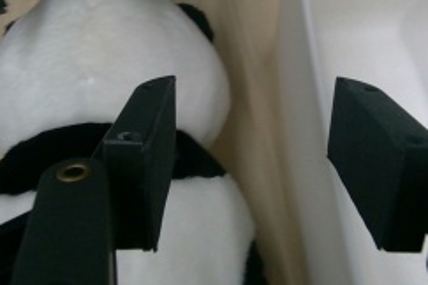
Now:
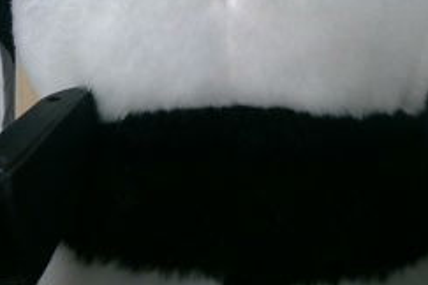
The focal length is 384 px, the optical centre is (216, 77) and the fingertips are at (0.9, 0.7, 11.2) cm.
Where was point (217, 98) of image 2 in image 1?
[81, 120]
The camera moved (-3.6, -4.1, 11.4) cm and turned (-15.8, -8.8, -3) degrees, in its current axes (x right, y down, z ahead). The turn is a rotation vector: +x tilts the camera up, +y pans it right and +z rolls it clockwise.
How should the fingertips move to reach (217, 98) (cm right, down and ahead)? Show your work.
Match in image 1: (81, 120)
Lens distortion: small
Corrected for the turn = (81, 120) rotated by (15.8, 8.8, 3) degrees = (144, 8)
Parallax in y = 8 - 98 = -90 px
Pixels from centre = 8 - 77 = -69 px
Depth = (focal length · move down - pixels from centre · move ahead) / parallax = (384 · (-4.1) - (-69) · 11.4) / (-90) = (-1574.4 - (-786.6)) / (-90) = -787.8 / (-90) = 8.8 cm
Right of the camera = (x - centre x) · depth / focal length = (217 - 216) · 8.8 / 384 = 0.0 cm
Down from the camera = (y - centre y) · depth / focal length = (98 - 77) · 8.8 / 384 = 0.5 cm
Offset = (right, down, depth) - fingertips = (0.0, 0.5, 8.8) - (0.9, 0.7, 11.2) = (-0.9, -0.2, -2.4) cm
Between the fingers? yes
